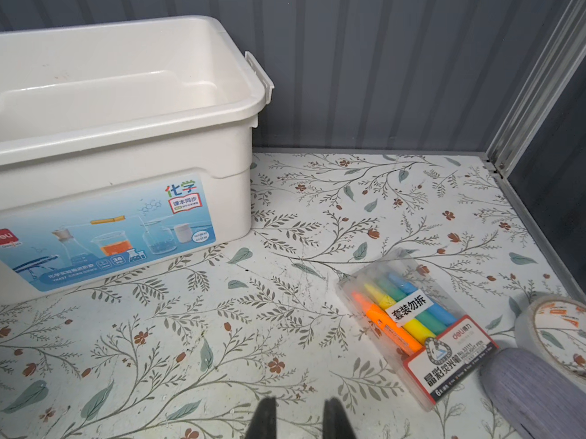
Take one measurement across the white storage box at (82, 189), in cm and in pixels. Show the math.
Real size ≈ 26.4 cm
Endpoints: (69, 28), (90, 279)
Size in pixels = √((90 - 69)² + (279 - 28)²) = 252 px
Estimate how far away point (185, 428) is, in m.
0.25
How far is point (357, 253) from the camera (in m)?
0.38
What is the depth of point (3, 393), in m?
0.27
